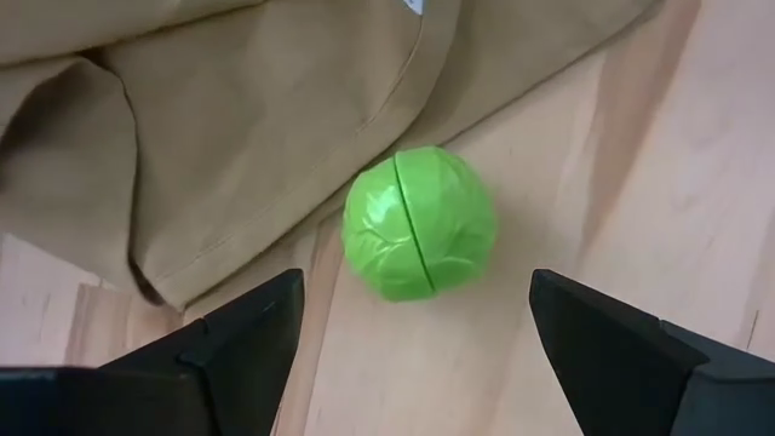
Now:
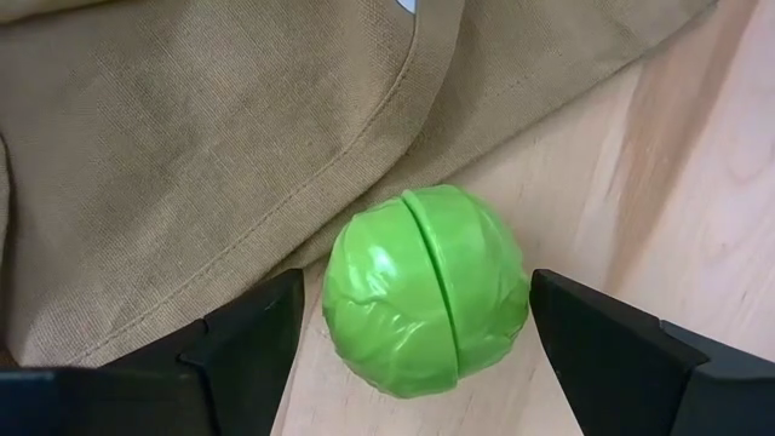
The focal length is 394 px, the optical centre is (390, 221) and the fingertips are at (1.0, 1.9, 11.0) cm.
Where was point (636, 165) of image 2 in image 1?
[606, 131]
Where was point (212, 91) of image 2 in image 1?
[277, 77]
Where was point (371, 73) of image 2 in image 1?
[390, 58]
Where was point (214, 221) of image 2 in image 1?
[276, 172]
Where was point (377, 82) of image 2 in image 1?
[393, 66]
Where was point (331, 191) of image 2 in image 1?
[361, 149]
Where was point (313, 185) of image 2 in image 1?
[348, 145]
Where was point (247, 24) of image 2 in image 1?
[304, 28]
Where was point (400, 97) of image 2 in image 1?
[411, 76]
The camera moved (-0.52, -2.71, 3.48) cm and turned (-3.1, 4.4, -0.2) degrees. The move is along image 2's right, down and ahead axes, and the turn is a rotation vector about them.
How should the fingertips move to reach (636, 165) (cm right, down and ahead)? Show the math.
Same point in image 1: (606, 131)
Lens distortion: small
Without the rotation = (606, 131) rotated by (3.1, -4.4, 0.2) degrees = (571, 113)
Parallax in x = 571 - 636 = -65 px
Pixels from centre = 571 - 390 = 181 px
Depth = (focal length · move right - pixels from centre · move ahead) / parallax = (394 · (-0.52) - 181 · 3.48) / (-65) = (-204.88 - 629.88) / (-65) = -834.76 / (-65) = 12.8 cm
Right of the camera = (x - centre x) · depth / focal length = (636 - 390) · 12.8 / 394 = 8.0 cm
Down from the camera = (y - centre y) · depth / focal length = (165 - 221) · 12.8 / 394 = -1.8 cm
Offset = (right, down, depth) - fingertips = (8.0, -1.8, 12.8) - (1.0, 1.9, 11.0) = (7.0, -3.7, 1.8) cm
Would closing now pinch that exact spot? no
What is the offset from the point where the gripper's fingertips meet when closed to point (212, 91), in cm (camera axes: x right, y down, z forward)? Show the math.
Same point in image 1: (277, 77)
Lens distortion: small
Without the rotation = (277, 77) rotated by (3.1, -4.4, 0.2) degrees = (241, 48)
Parallax in y = 48 - 91 = -43 px
Pixels from centre = 48 - 221 = -173 px
Depth = (focal length · move down - pixels from centre · move ahead) / parallax = (394 · (-2.71) - (-173) · 3.48) / (-43) = (-1067.74 - (-602.04)) / (-43) = -465.7 / (-43) = 10.8 cm
Right of the camera = (x - centre x) · depth / focal length = (212 - 390) · 10.8 / 394 = -4.9 cm
Down from the camera = (y - centre y) · depth / focal length = (91 - 221) · 10.8 / 394 = -3.6 cm
Offset = (right, down, depth) - fingertips = (-4.9, -3.6, 10.8) - (1.0, 1.9, 11.0) = (-5.9, -5.5, -0.2) cm
Would closing now pinch that exact spot? no
